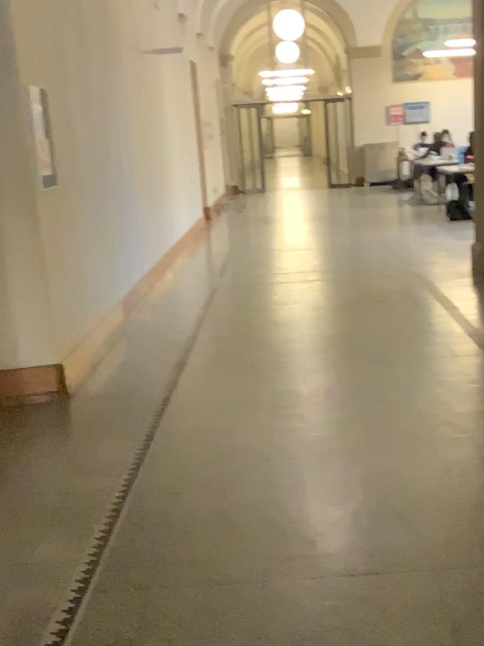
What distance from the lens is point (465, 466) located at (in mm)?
4667

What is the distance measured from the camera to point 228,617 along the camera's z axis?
341 centimetres

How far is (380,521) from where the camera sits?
162 inches

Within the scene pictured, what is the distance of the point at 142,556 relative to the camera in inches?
156

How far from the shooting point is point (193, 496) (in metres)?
4.56
